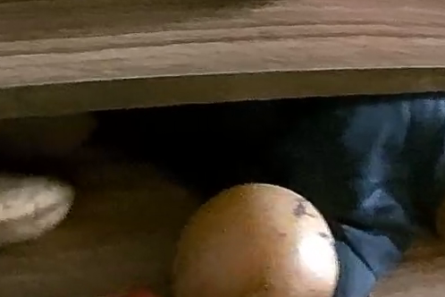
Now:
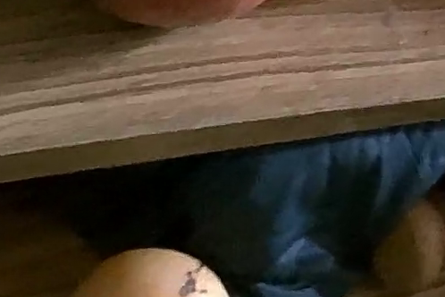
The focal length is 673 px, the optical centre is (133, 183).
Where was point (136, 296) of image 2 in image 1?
[255, 214]
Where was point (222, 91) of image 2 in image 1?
[335, 43]
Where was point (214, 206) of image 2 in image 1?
[312, 151]
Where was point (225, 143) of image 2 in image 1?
[336, 87]
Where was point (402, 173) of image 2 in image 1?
out of view
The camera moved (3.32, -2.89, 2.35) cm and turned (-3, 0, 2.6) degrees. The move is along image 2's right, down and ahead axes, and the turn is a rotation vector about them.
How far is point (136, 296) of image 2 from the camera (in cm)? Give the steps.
In image 1: (255, 214)
Lens distortion: small
Without the rotation = (255, 214) rotated by (3, 0, -2.6) degrees = (255, 173)
Parallax in y = 173 - 296 = -123 px
Pixels from centre = 173 - 183 = -10 px
Depth = (focal length × move down - pixels from centre × move ahead) / parallax = (673 × (-2.89) - (-10) × 2.35) / (-123) = (-1944.97 - (-23.5)) / (-123) = -1921.47 / (-123) = 15.6 cm
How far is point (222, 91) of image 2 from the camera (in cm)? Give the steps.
In image 1: (335, 43)
Lens distortion: too large to triangulate
Estimated depth ≈ 14.9 cm
